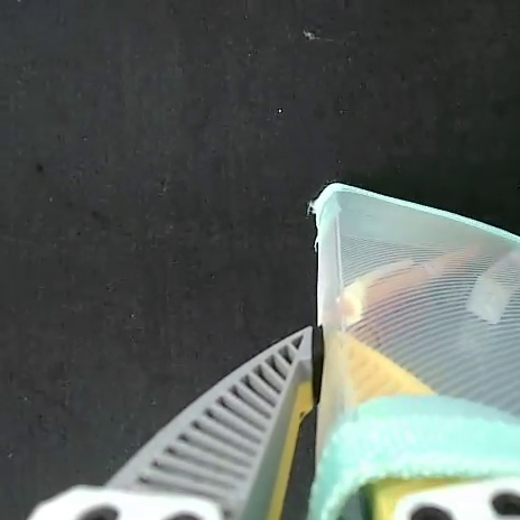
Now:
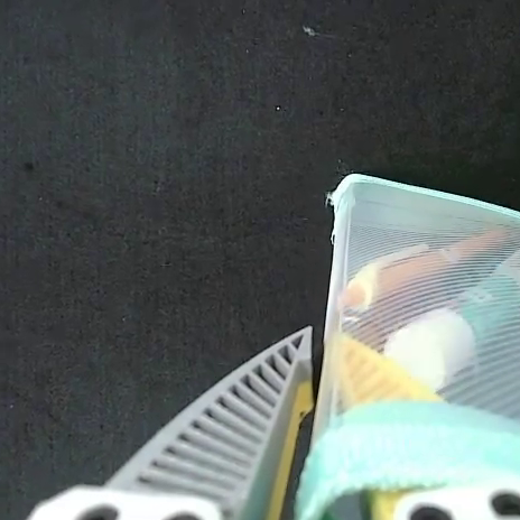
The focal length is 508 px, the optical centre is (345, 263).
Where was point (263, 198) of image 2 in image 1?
[266, 198]
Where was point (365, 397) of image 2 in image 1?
moved
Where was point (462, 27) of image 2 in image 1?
[458, 31]
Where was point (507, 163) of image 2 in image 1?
[501, 162]
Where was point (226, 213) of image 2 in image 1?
[231, 213]
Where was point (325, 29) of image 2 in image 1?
[325, 33]
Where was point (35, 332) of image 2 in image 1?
[47, 328]
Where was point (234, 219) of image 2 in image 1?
[238, 218]
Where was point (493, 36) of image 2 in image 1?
[488, 39]
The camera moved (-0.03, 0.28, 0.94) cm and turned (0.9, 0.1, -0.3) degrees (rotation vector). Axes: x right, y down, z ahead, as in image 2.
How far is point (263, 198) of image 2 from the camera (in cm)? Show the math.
Same point in image 1: (266, 198)
Lens distortion: small
Corrected for the turn = (266, 198) rotated by (-0.9, -0.1, 0.3) degrees = (266, 206)
Disparity in y = 206 - 198 = 8 px, too small to triangulate
Depth by eye ~ 25.4 cm
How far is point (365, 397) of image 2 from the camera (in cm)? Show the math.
Same point in image 1: it moved, so can't triangulate
Depth by eye ~ 11.0 cm
